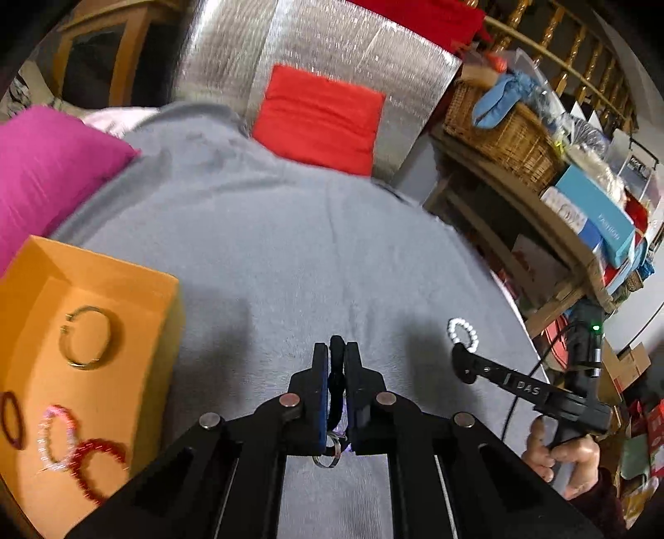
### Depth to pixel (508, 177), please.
53.6 cm.

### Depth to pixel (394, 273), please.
39.2 cm.

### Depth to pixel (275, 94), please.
64.0 cm.

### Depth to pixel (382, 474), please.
17.5 cm.

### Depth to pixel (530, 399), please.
13.7 cm.

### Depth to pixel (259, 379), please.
20.6 cm.

